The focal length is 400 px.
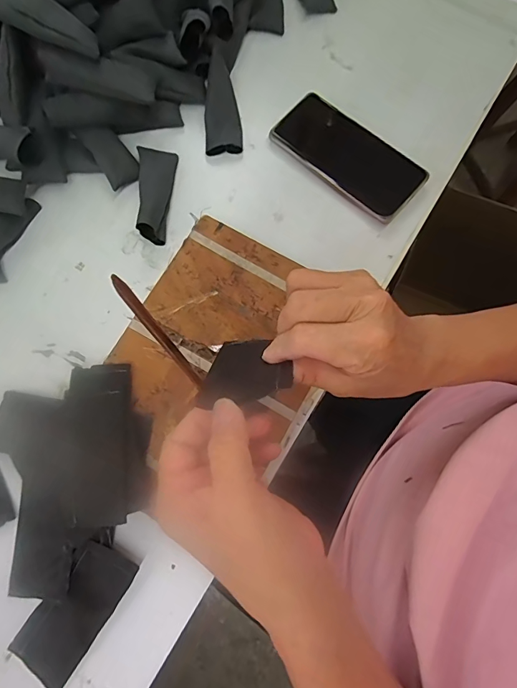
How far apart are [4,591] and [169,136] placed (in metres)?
0.477

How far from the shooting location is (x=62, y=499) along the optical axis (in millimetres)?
332

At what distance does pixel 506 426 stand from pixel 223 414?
20.0cm

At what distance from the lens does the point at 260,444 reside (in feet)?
0.749

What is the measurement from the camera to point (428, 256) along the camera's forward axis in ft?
3.598

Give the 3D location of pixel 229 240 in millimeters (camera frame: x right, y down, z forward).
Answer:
(-30, -103, 409)

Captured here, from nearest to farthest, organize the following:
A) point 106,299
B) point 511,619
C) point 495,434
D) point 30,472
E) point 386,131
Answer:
point 511,619 < point 495,434 < point 30,472 < point 106,299 < point 386,131

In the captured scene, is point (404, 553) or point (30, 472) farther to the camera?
point (30, 472)

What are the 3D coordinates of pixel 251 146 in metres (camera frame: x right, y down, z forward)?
(-0.010, -0.218, 0.456)

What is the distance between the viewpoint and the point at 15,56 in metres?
0.374

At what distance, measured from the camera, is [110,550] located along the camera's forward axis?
12.70 inches

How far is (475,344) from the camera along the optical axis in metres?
0.268

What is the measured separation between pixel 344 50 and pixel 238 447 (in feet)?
1.670

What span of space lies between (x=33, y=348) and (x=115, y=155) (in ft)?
0.707

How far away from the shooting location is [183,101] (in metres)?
0.456

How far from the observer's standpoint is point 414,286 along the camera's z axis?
127.2 centimetres

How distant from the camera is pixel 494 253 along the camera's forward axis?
970 mm

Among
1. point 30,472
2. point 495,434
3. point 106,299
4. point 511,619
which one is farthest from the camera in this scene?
point 106,299

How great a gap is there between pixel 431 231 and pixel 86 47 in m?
0.853

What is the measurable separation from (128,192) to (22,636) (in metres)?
0.422

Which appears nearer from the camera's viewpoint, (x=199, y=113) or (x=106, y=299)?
(x=106, y=299)

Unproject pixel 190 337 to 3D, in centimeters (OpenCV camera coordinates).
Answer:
(-6.5, -0.6, 37.9)
